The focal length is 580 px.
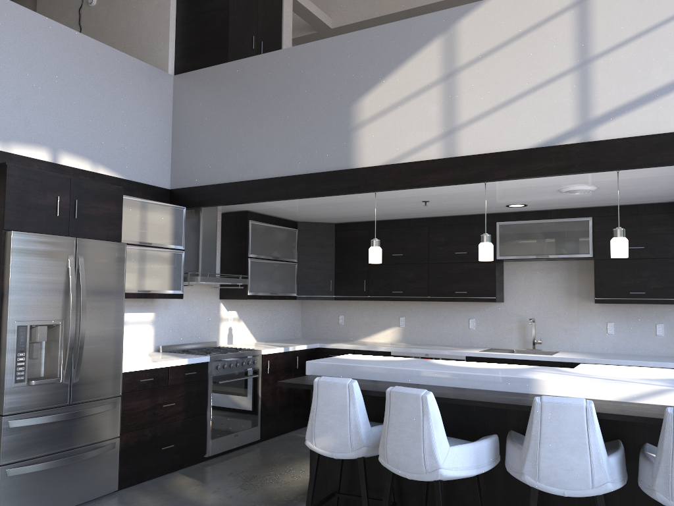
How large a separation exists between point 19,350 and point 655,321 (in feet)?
17.4

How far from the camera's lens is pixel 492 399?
9.96 ft

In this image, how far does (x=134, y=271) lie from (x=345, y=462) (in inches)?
89.3

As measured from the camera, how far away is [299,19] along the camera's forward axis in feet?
23.7

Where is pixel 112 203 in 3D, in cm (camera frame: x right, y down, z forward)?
(-161, -42, 418)

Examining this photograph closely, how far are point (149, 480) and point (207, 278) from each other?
172cm

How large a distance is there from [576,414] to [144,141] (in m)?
4.23

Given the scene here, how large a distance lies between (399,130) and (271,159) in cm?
118

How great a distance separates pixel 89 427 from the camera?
3903 millimetres

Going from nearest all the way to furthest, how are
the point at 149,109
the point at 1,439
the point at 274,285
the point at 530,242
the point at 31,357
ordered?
the point at 1,439 → the point at 31,357 → the point at 149,109 → the point at 530,242 → the point at 274,285

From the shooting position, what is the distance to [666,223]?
17.1ft

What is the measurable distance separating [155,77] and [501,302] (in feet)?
13.4

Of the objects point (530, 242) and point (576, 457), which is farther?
point (530, 242)

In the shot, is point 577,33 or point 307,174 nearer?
point 577,33

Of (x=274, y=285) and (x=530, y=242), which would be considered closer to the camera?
(x=530, y=242)

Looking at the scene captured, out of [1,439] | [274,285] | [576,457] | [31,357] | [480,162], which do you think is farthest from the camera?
[274,285]

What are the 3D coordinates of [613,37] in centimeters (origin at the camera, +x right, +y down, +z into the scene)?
(174, -142, 368)

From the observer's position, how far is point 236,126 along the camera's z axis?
5.16m

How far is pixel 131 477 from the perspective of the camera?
4.24 metres

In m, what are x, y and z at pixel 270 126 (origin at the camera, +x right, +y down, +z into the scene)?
(-0.57, -1.15, 4.97)

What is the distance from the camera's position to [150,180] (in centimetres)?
530

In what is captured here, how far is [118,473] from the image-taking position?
4.12 meters

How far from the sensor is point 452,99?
165 inches
